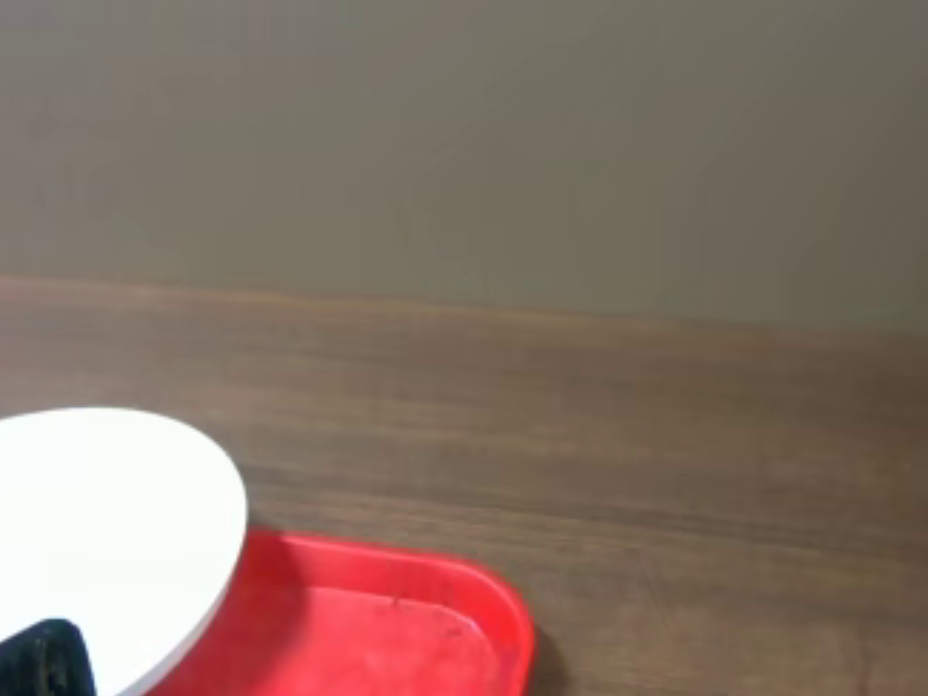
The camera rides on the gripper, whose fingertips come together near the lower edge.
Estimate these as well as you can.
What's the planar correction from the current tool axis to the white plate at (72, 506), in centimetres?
20.3 cm left, then 16.5 cm down
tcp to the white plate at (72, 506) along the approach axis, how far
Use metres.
0.258 m
